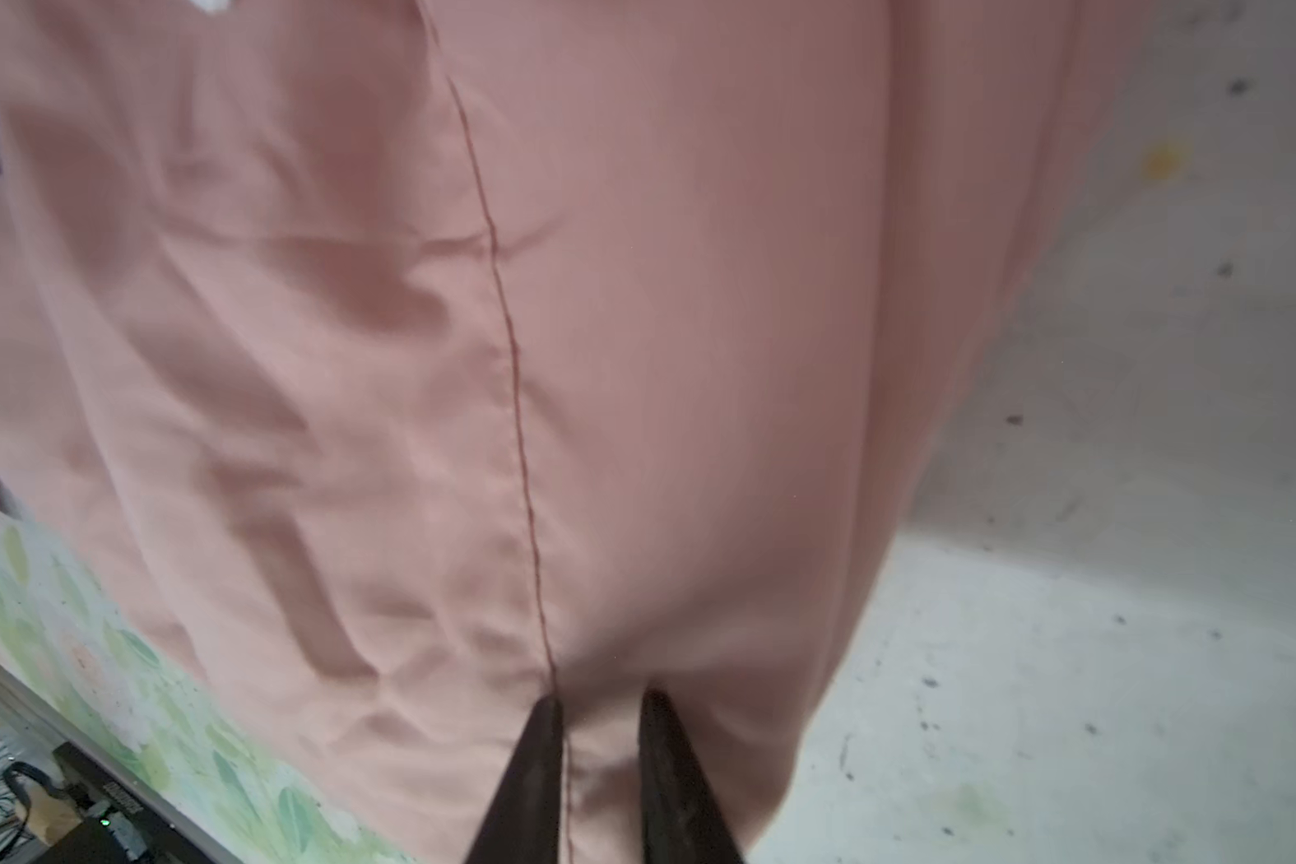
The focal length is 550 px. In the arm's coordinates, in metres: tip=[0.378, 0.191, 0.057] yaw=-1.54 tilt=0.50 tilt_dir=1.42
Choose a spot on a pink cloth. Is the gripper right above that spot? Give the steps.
Pink cloth: at (502, 265)
Where the gripper would land: (606, 708)
Offset right in the image ≈ -0.019 m
Offset up in the image ≈ 0.071 m
Image right, in the arm's axes = (cos(yaw), sin(yaw)) = (cos(-1.54), sin(-1.54)) = (0.031, -1.000)
Image up, in the arm's axes = (-sin(yaw), cos(yaw)) = (1.000, 0.031)
Move = offset right * image right + offset up * image up = -0.019 * (0.031, -1.000) + 0.071 * (1.000, 0.031) = (0.070, 0.021) m
New position = tip + move = (0.378, 0.191) + (0.070, 0.021) = (0.448, 0.212) m
Distance to move = sqrt(0.070^2 + 0.021^2) = 0.073 m
Lined up (within 0.02 m)? 0.073 >= 0.02, so no
